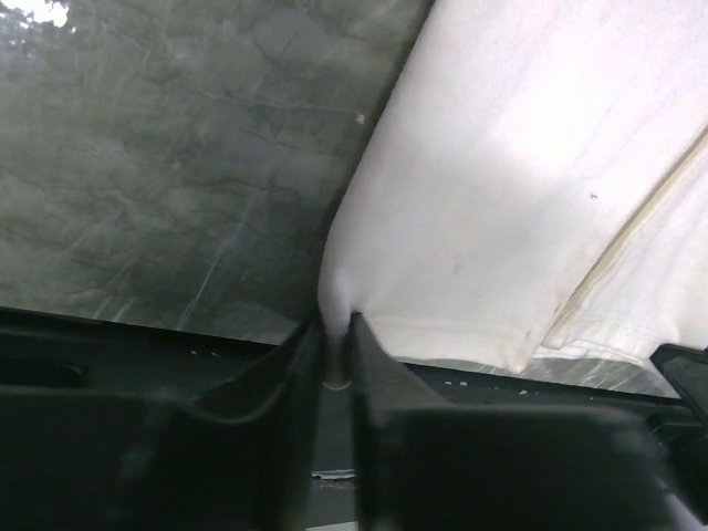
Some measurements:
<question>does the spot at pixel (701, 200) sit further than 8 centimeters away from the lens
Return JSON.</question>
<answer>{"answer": true}</answer>
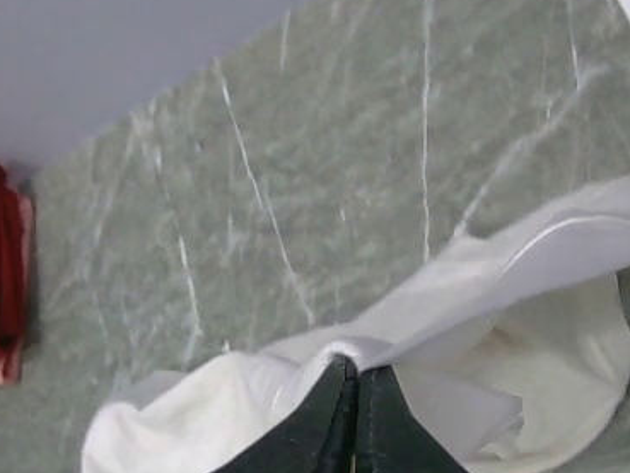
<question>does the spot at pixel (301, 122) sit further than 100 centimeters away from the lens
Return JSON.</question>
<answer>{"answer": false}</answer>
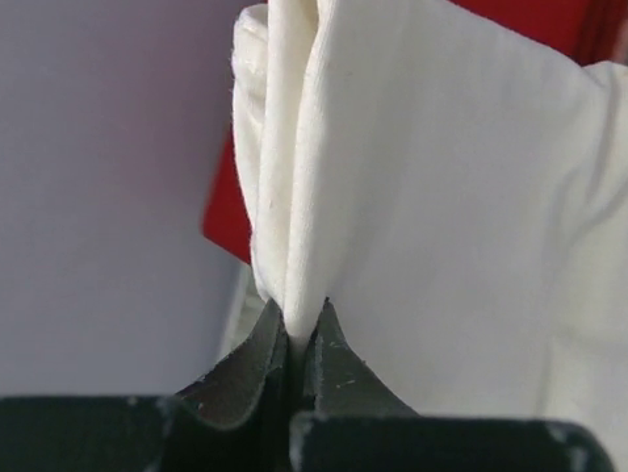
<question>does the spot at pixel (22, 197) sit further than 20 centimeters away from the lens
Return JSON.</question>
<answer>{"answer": true}</answer>
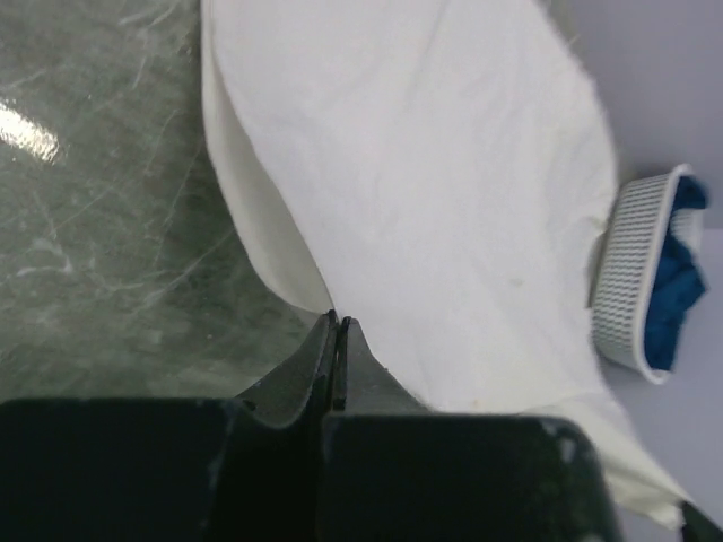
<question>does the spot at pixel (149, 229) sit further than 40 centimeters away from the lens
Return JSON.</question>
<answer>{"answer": false}</answer>
